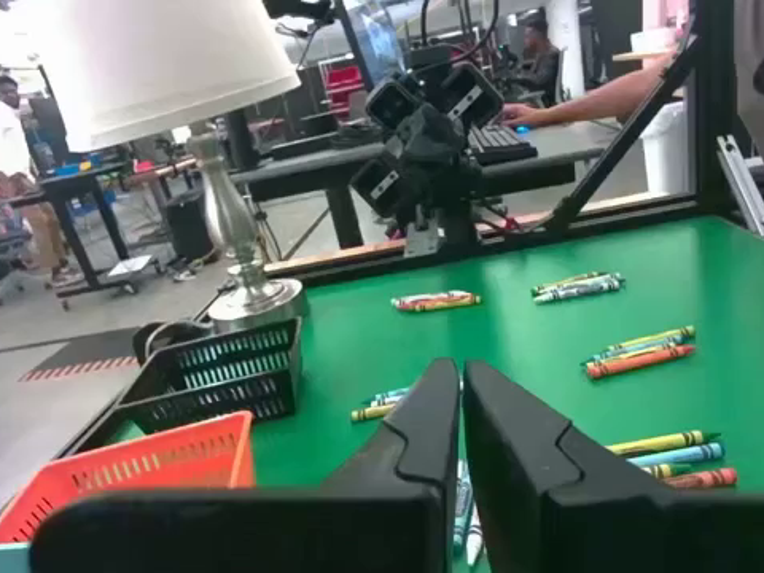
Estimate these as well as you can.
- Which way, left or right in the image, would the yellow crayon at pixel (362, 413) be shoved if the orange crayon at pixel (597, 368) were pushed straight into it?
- Left.
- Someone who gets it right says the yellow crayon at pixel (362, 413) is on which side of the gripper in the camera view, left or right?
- Left.
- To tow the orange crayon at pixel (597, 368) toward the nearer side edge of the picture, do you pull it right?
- Yes.
